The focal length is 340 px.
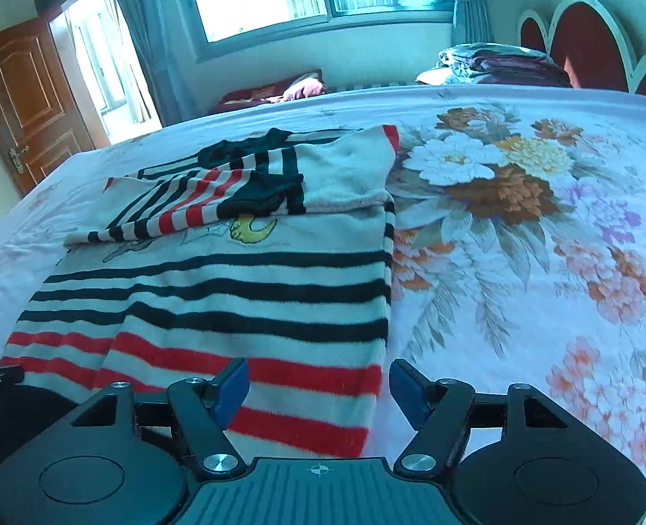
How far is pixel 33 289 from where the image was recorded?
35.7 cm

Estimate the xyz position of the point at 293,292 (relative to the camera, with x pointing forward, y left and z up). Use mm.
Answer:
(260, 23, -23)

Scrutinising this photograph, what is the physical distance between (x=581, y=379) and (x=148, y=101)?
175.84 inches

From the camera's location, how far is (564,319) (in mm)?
198

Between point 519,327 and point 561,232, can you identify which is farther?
point 561,232

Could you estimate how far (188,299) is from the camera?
0.280 metres

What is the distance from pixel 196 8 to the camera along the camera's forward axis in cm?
164.6

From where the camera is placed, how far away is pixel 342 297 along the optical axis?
0.247 m

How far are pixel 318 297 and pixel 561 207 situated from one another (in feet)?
0.894

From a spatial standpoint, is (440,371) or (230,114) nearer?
(440,371)

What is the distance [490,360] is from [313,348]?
4.62 inches

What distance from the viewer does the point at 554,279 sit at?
225mm

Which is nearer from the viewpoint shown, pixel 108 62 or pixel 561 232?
pixel 561 232

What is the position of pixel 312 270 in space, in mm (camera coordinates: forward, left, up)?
(274, 8, -7)

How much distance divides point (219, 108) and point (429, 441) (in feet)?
6.256

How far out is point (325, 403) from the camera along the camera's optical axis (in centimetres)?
18.6

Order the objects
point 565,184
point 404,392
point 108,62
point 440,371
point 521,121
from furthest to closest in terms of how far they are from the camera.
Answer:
point 108,62
point 521,121
point 565,184
point 440,371
point 404,392

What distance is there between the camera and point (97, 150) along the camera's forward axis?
822 millimetres

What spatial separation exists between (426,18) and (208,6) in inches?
55.84

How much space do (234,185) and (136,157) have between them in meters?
0.435

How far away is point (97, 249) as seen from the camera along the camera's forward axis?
0.385 metres

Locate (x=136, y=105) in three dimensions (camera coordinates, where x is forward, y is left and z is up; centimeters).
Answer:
(339.8, 229.8, 199.7)

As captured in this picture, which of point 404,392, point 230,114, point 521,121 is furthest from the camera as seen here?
point 230,114
